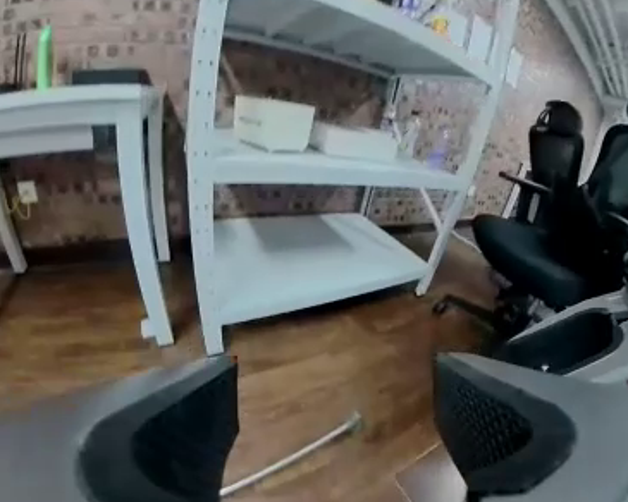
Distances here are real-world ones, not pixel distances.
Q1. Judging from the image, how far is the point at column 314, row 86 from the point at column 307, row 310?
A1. 38.9 inches

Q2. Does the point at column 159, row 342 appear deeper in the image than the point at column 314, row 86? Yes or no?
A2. no

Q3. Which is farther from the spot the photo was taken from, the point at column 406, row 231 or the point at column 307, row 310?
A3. the point at column 406, row 231

